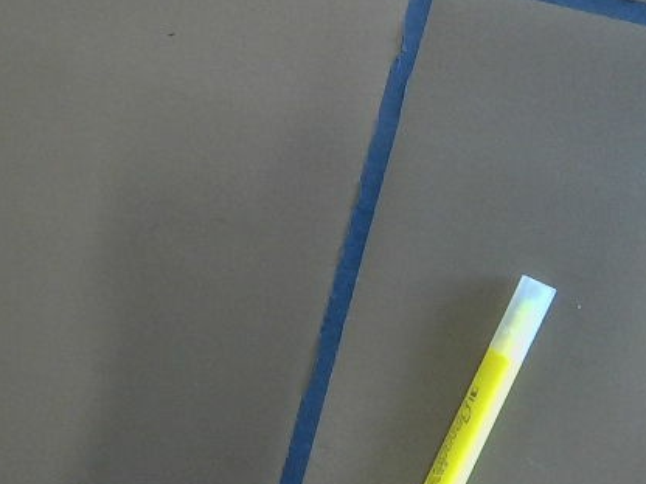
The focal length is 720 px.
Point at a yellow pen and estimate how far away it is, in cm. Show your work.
Location: (475, 438)
Edges: (456, 412), (491, 429)
Apparent size = √((491 - 456)² + (429 - 412)²) = 39 px
True size ≈ 1.6 cm
Distance = focal length × true size / apparent size = 720 × 1.6 / 39 = 29.5 cm
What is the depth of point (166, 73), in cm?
33.9
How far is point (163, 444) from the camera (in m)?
0.333
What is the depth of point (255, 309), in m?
0.332
